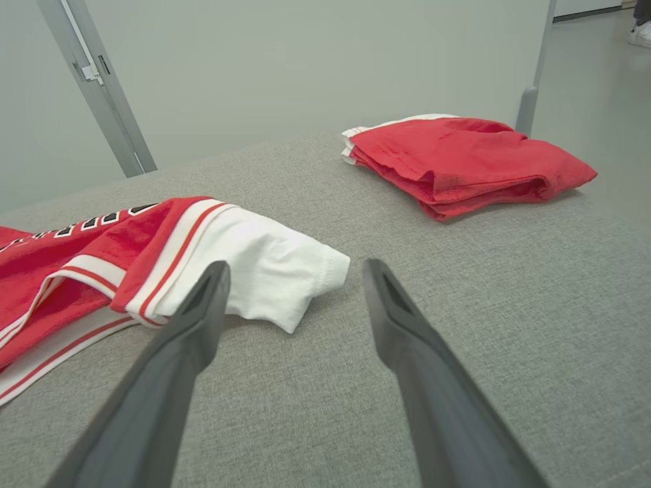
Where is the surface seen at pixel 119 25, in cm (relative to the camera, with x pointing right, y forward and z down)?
(-38.7, 57.6, -41.5)

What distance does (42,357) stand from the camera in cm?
19.6

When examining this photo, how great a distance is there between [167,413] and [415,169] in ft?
0.889

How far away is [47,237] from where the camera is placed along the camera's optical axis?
0.227 metres

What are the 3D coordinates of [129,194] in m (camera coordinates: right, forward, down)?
(-0.234, 0.375, -0.059)

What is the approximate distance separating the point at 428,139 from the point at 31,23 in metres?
0.719

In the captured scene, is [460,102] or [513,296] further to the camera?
[460,102]

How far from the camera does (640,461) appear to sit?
0.158m

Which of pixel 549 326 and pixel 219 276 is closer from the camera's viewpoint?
pixel 219 276

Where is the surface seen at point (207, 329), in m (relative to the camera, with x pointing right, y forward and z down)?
(-0.029, 0.081, 0.022)

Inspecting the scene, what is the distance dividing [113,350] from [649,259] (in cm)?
36.1

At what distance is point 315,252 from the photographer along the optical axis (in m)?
0.210

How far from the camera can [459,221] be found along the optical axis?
27.7 cm

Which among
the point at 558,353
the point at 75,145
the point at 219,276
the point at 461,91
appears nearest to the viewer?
the point at 219,276

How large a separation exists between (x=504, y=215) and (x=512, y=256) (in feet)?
0.157

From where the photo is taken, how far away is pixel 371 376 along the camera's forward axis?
0.613ft

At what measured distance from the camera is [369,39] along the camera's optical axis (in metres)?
0.744

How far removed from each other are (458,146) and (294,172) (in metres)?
0.162

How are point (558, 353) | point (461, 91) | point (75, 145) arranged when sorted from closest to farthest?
1. point (558, 353)
2. point (75, 145)
3. point (461, 91)

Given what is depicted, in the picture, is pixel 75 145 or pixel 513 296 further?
pixel 75 145

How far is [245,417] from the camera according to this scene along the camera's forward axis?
173 mm

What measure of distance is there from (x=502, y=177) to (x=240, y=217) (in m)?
0.203

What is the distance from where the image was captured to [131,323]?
21.7cm
